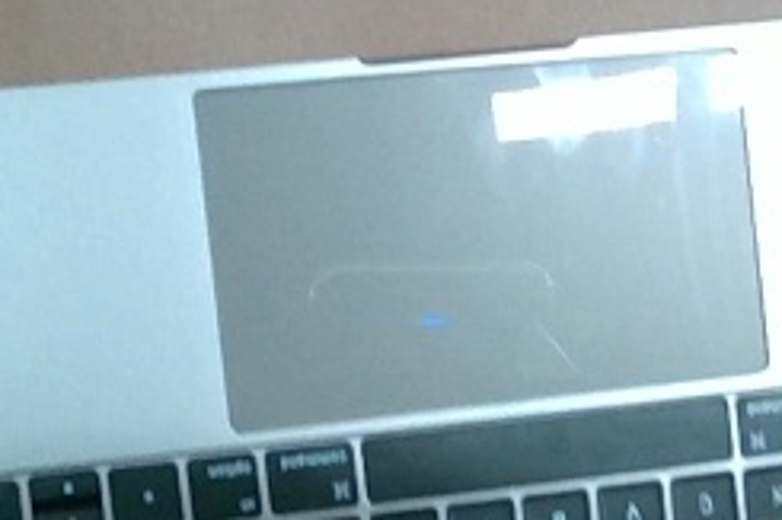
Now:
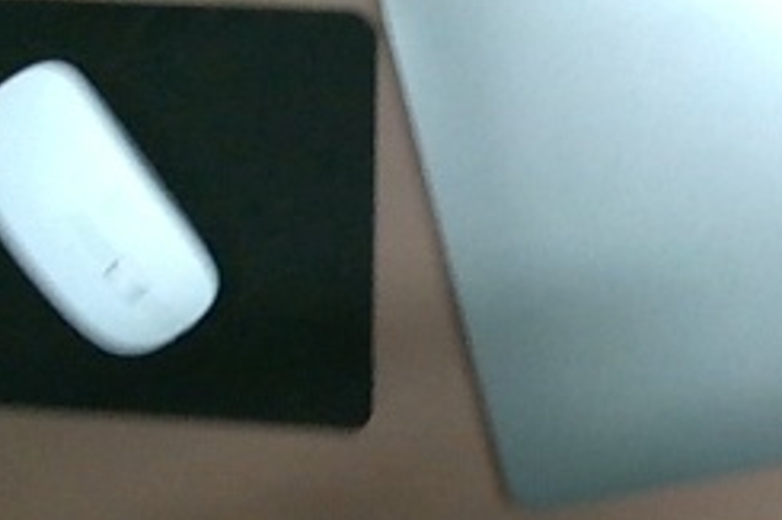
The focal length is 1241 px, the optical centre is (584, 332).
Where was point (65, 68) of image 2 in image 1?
out of view
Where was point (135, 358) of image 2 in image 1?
out of view
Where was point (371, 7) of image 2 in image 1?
out of view
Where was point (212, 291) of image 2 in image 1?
out of view
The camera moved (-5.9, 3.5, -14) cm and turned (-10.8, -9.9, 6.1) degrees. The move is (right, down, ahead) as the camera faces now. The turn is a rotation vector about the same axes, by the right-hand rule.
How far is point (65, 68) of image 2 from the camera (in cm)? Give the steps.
In image 1: out of view, so can't triangulate
Depth ~ 46.0 cm
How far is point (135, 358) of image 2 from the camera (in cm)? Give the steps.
In image 1: out of view, so can't triangulate
Depth ~ 48.5 cm
